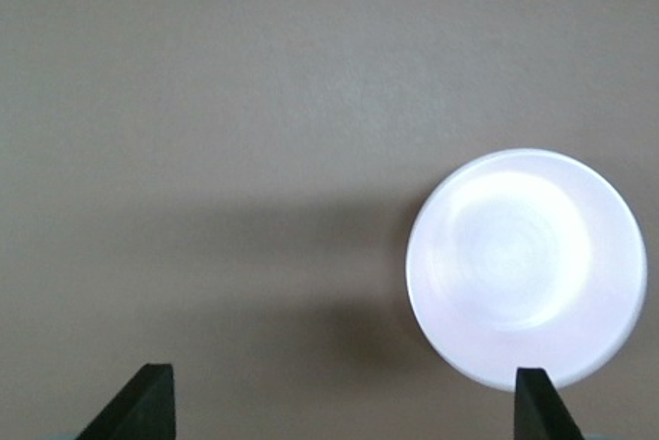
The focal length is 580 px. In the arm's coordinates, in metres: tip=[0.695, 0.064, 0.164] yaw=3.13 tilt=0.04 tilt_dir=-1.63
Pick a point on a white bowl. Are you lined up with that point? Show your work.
White bowl: pixel (525, 261)
Spot straight below the gripper: (365, 254)
Gap right in the image ≈ 0.091 m
Gap up in the image ≈ -0.005 m
Image right, in the arm's axes = (cos(yaw), sin(yaw)) = (cos(3.13), sin(3.13)) = (-1.000, 0.012)
Image up, in the arm's axes = (-sin(yaw), cos(yaw)) = (-0.012, -1.000)
Move = gap right × image right + gap up × image up = 0.091 × (-1.000, 0.012) + (-0.005) × (-0.012, -1.000) = (-0.091, 0.006) m
New position = tip + move = (0.695, 0.064) + (-0.091, 0.006) = (0.604, 0.070) m
Length of the move = √((-0.091)² + 0.006²) = 0.091 m
Lined up (within 0.02 m)? 0.091 ≥ 0.02, so no
